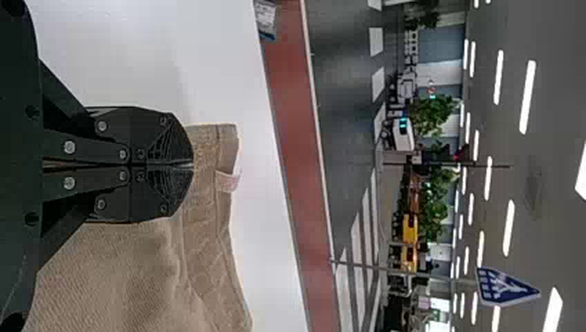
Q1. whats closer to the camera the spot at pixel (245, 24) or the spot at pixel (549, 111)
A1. the spot at pixel (245, 24)

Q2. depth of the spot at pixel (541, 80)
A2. About 473 cm from the camera.

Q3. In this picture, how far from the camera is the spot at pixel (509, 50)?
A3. About 647 cm.

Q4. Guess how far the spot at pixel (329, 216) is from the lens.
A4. Roughly 363 cm.

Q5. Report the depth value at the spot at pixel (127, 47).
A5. Approximately 25 cm.

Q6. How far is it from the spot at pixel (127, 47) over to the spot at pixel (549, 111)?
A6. 575 cm

